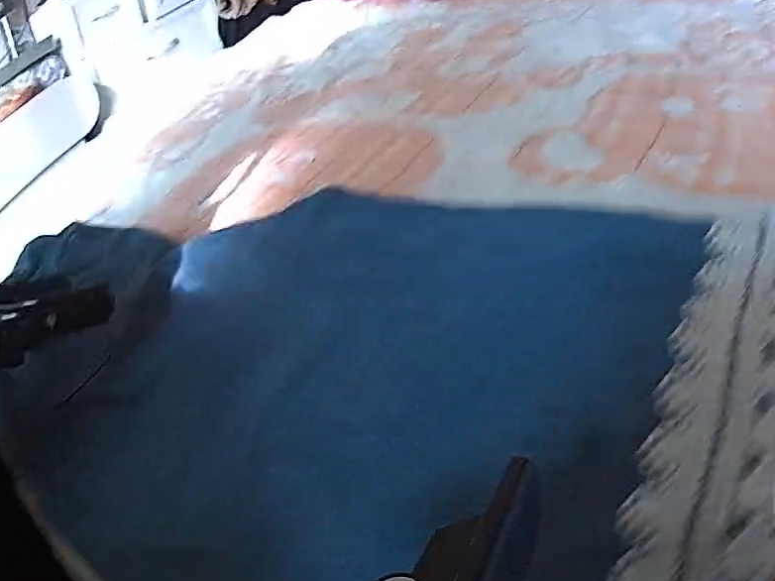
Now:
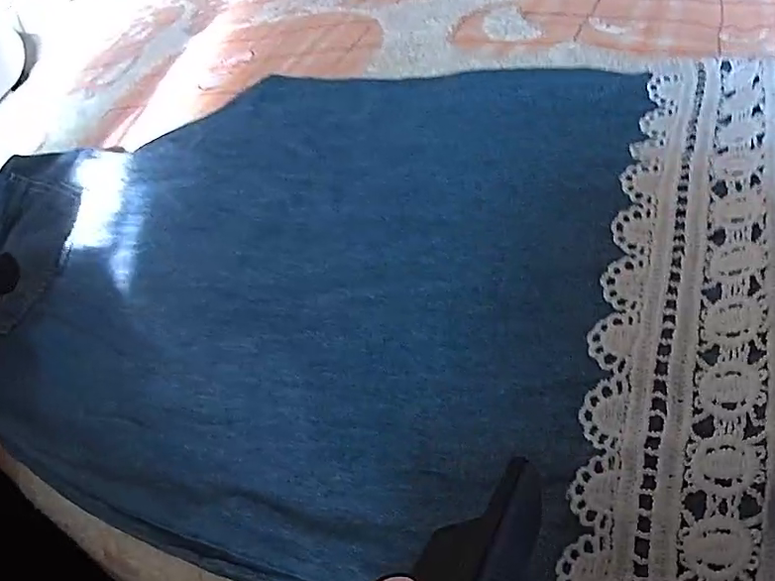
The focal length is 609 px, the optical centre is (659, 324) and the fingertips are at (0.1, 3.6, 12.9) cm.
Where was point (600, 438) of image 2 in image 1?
out of view
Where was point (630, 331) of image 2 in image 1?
[666, 499]
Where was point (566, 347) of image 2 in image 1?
[600, 512]
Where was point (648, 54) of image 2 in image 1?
[708, 191]
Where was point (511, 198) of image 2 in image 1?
[561, 351]
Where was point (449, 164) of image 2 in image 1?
[501, 306]
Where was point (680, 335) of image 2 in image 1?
[713, 505]
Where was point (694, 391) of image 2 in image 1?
[723, 567]
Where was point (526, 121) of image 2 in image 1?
[581, 266]
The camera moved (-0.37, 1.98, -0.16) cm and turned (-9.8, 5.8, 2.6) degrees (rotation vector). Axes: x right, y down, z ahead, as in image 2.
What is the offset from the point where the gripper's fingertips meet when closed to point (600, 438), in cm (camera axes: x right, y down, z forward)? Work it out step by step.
Match in image 1: out of view, so can't triangulate
Depth by eye ~ 14.2 cm
Right of the camera = (x - centre x) * depth / focal length = (600 - 659) * 14.2 / 609 = -1.4 cm
Down from the camera = (y - centre y) * depth / focal length = (438 - 324) * 14.2 / 609 = 2.7 cm
Offset = (right, down, depth) - fingertips = (-1.4, 2.7, 14.2) - (0.1, 3.6, 12.9) = (-1.5, -0.9, 1.3) cm
Is that point where the fingertips would close? maybe
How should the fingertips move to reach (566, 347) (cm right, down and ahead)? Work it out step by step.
Match in image 1: (600, 512)
Lens distortion: too large to triangulate
Depth by eye ~ 15.8 cm
Right of the camera = (x - centre x) * depth / focal length = (566 - 659) * 15.8 / 609 = -2.4 cm
Down from the camera = (y - centre y) * depth / focal length = (347 - 324) * 15.8 / 609 = 0.6 cm
Offset = (right, down, depth) - fingertips = (-2.4, 0.6, 15.8) - (0.1, 3.6, 12.9) = (-2.5, -3.0, 2.9) cm
Is that point where the fingertips would close? no
